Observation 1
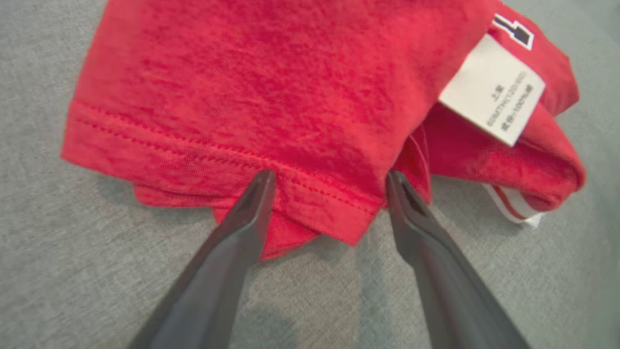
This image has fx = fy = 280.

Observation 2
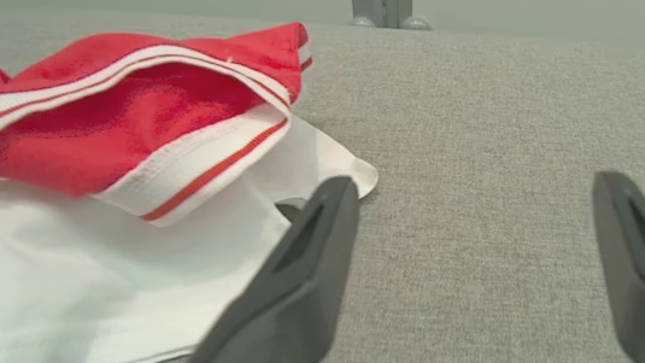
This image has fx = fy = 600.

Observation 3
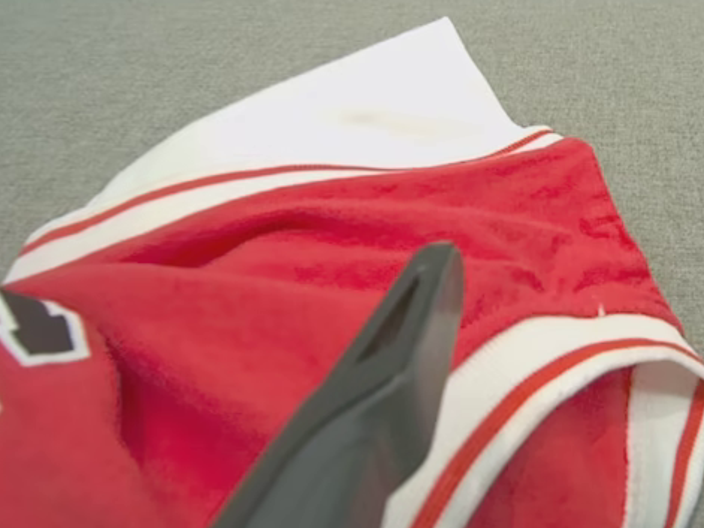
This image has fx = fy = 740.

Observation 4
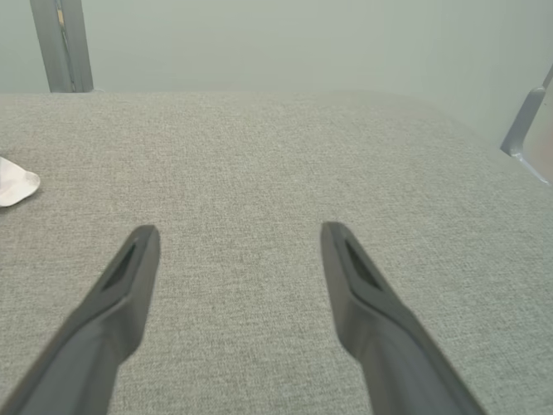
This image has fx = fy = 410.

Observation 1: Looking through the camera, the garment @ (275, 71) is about 8.9 cm away.
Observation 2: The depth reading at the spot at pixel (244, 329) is 8.0 cm.
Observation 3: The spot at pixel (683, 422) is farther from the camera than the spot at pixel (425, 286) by 4.9 cm.
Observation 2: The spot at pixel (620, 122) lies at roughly 29.2 cm from the camera.
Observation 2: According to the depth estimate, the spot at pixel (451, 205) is 24.8 cm from the camera.
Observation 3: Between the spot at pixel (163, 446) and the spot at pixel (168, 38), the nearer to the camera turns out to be the spot at pixel (163, 446).
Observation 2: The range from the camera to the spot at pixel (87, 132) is 20.8 cm.
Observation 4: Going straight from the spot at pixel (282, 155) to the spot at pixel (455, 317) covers 16.4 cm.
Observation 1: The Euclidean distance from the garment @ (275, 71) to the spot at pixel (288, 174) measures 3.5 cm.
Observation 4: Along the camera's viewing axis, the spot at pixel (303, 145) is 34.5 cm out.
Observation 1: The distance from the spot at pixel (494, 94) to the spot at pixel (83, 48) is 18.1 cm.
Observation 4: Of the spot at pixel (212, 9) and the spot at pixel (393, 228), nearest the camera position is the spot at pixel (393, 228).
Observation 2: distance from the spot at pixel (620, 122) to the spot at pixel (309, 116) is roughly 16.3 cm
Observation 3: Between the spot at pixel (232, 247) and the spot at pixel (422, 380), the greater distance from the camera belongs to the spot at pixel (232, 247).
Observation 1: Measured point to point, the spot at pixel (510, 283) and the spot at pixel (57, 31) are 26.0 cm apart.
